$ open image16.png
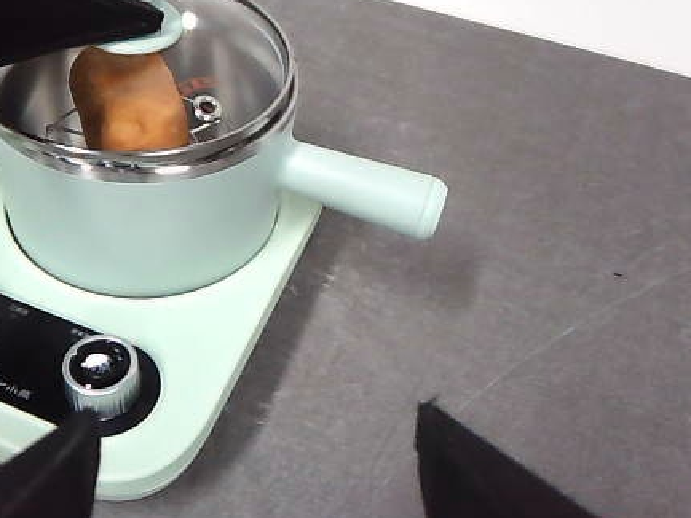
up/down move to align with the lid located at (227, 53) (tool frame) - 3 centimeters up.
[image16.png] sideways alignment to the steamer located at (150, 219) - 5 centimeters to the left.
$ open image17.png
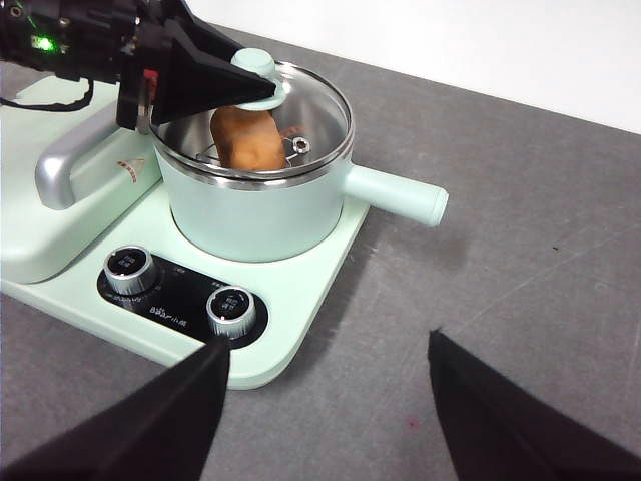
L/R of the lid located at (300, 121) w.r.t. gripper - Left.
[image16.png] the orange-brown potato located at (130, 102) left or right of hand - Left.
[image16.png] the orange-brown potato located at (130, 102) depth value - 35 centimeters.
